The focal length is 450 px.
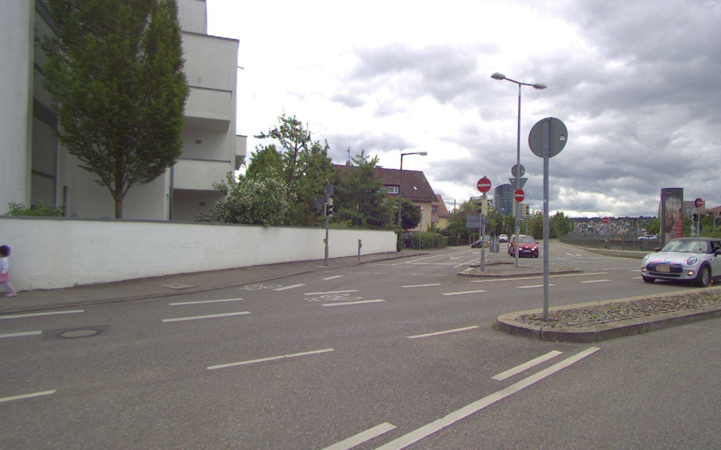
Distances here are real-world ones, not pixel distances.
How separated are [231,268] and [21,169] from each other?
629cm

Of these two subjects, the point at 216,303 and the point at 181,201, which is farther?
the point at 181,201

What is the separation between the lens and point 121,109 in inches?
492

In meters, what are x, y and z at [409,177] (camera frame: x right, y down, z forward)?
(7.57, -6.96, 68.48)

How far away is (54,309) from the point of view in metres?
8.28

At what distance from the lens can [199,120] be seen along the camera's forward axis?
20159 mm

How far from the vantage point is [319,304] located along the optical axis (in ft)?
29.6

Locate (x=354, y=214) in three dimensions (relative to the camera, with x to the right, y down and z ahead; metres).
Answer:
(-0.43, -0.77, 33.29)

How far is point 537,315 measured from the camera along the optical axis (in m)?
6.67

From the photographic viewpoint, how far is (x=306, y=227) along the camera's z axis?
2189 centimetres

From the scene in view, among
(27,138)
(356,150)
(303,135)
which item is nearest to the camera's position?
(27,138)

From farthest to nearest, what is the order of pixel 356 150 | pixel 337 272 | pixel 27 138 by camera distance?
1. pixel 356 150
2. pixel 337 272
3. pixel 27 138

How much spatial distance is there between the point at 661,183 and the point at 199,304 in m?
35.7

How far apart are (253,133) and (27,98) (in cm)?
968

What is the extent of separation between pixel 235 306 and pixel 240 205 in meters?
9.60

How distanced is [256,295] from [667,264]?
12.4m

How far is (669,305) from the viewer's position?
767cm

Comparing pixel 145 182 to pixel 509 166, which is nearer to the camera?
pixel 145 182

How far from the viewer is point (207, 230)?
15468 mm

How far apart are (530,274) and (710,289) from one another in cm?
572

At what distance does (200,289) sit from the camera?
11.0 meters

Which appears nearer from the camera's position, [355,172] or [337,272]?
[337,272]

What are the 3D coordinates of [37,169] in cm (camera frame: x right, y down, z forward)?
(-936, -155, 1341)
